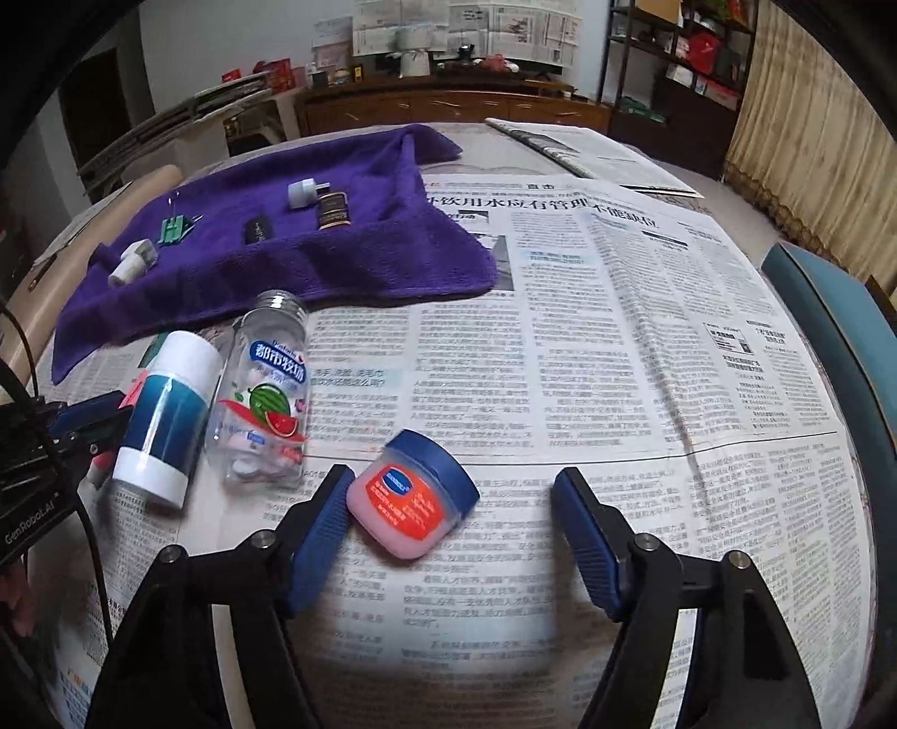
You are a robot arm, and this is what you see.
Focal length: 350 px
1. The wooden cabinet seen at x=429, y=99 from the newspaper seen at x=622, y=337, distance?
2020 millimetres.
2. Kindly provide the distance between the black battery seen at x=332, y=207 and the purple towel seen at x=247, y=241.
68 millimetres.
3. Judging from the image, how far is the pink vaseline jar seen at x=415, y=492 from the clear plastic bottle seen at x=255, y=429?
59 millimetres.
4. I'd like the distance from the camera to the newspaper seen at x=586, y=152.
349 millimetres.
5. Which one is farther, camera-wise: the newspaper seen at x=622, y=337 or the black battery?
The black battery.
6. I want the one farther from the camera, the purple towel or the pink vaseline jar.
The purple towel.
